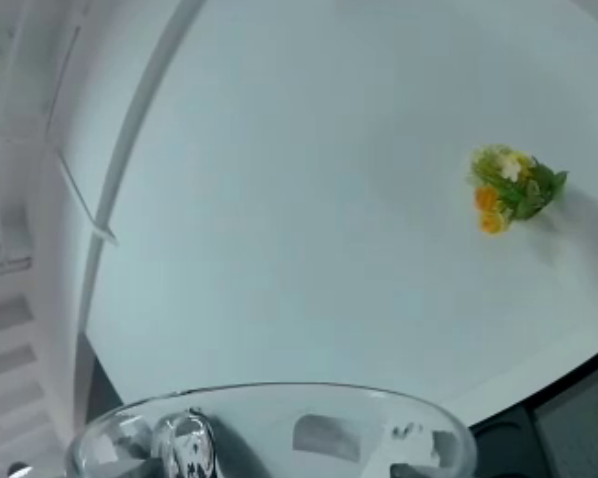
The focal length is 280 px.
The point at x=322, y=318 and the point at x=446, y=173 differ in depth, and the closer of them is the point at x=446, y=173.
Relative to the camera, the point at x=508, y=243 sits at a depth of 46.7 cm.
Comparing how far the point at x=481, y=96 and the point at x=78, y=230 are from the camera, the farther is the point at x=78, y=230.
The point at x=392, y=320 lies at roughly 58.0 cm from the camera.
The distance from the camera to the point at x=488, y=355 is 47.6 cm.
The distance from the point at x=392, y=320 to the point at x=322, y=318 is 17.3 cm.
